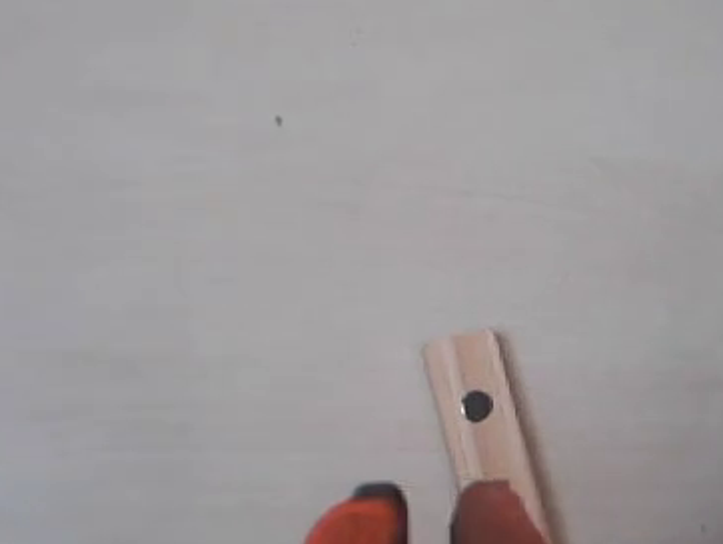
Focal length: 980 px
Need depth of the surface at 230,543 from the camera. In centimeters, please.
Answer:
Measured from the camera, the surface at 230,543 is 22.6 cm away.
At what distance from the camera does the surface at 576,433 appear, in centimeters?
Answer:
Relative to the camera, the surface at 576,433 sits at a depth of 23.9 cm.
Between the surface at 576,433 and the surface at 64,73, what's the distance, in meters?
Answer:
The surface at 576,433 and the surface at 64,73 sit about 0.155 m from each other.
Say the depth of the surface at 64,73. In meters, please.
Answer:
Measured from the camera, the surface at 64,73 is 0.253 m away.
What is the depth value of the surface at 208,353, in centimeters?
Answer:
Along the camera's viewing axis, the surface at 208,353 is 23.7 cm out.
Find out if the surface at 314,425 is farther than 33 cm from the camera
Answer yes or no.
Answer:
No.
